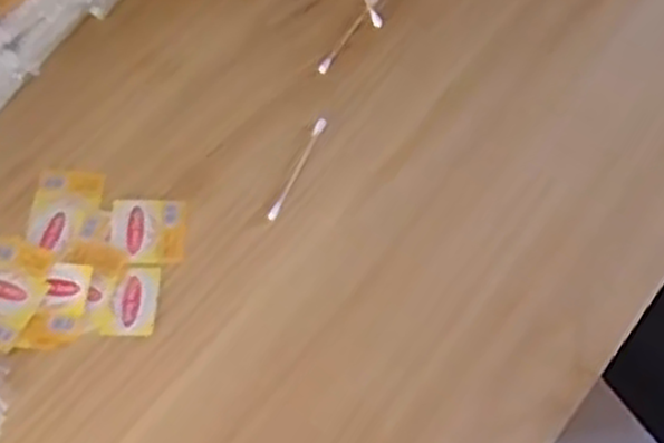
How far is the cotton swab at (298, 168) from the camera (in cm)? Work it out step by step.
Edges: (324, 118), (269, 222)
True span ~ 6.8 cm
Span in the image = sqrt((324 - 269)**2 + (222 - 118)**2) = 118 px
Focal length ~ 890 px
Depth = focal length * true span / span in the image = 890 * 6.8 / 118 = 51.3 cm
